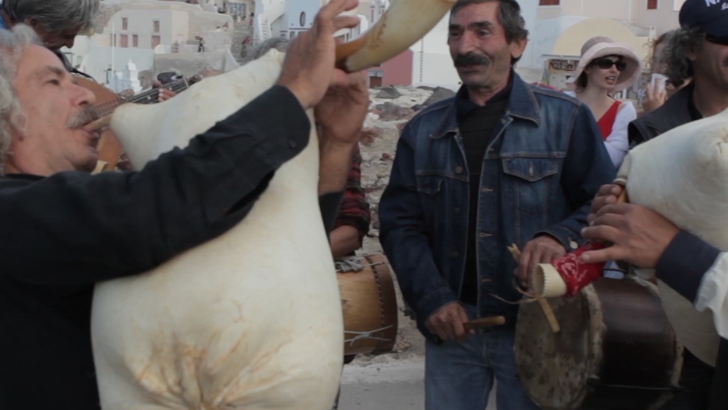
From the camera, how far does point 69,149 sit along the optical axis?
5.49 ft

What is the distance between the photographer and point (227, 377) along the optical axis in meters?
1.23

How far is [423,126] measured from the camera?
3232 millimetres

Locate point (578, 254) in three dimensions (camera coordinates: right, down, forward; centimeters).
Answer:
(53, 12, 212)

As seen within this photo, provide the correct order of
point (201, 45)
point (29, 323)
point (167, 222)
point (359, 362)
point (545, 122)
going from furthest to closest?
point (201, 45)
point (359, 362)
point (545, 122)
point (29, 323)
point (167, 222)

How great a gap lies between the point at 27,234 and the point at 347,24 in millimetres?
618

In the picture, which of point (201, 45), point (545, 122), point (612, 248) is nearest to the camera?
point (612, 248)

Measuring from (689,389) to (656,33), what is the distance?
39510mm

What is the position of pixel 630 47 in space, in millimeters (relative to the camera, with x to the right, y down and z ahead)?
(1416, -840, 4521)

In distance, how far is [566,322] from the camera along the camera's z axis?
2.73 metres

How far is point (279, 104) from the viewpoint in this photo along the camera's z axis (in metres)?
1.32

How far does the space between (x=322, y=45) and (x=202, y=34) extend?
51.8m

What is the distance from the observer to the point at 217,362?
4.01 ft

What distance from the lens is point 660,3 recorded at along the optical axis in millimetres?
40370

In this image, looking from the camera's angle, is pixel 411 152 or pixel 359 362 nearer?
pixel 411 152

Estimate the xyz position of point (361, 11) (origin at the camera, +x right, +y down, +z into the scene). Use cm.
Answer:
(-13, -829, 3581)

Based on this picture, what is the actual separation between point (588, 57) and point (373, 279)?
174 centimetres

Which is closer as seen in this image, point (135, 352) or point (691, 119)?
point (135, 352)

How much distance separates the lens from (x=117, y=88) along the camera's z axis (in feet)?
68.1

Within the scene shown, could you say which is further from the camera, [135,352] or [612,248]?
[612,248]

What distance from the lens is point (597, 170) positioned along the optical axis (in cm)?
304

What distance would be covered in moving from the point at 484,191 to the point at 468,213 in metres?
0.10

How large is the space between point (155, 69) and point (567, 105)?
1549 inches
